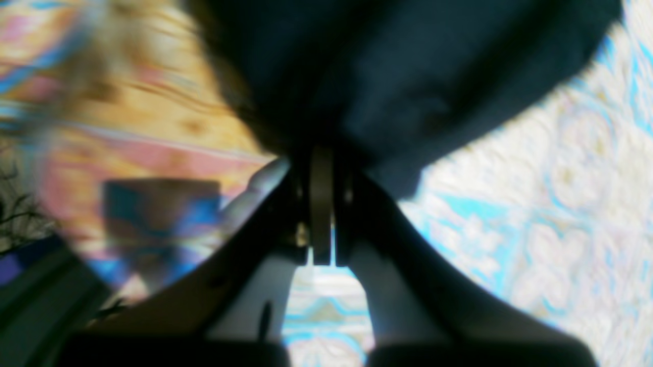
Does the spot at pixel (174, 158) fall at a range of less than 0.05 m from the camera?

No.

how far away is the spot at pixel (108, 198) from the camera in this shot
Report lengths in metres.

0.11

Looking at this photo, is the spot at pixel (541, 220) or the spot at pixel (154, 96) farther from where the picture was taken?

spot at pixel (541, 220)

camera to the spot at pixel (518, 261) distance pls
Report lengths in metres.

0.20

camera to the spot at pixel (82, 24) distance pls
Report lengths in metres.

0.10

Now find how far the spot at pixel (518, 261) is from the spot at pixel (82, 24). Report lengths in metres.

0.28

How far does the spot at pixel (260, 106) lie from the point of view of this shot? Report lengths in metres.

0.12

